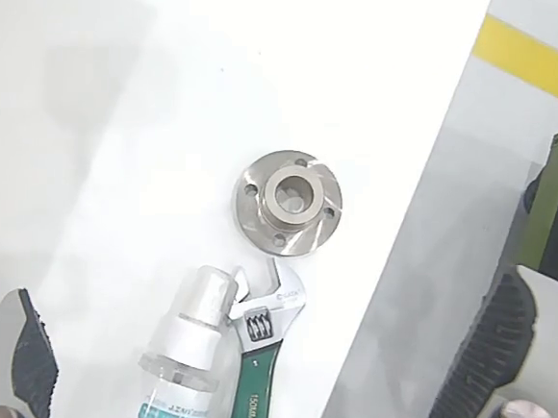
Looking at the gripper camera image, is the round metal flange wider than 4 cm?

yes

Imagine sliding the round metal flange @ column 291, row 198 to where the spray bottle @ column 173, row 411 is: how far left/right, up/down and forward/back does it go, by the camera's axes?

5.4 cm to the left, then 10.1 cm down, then 4.1 cm back

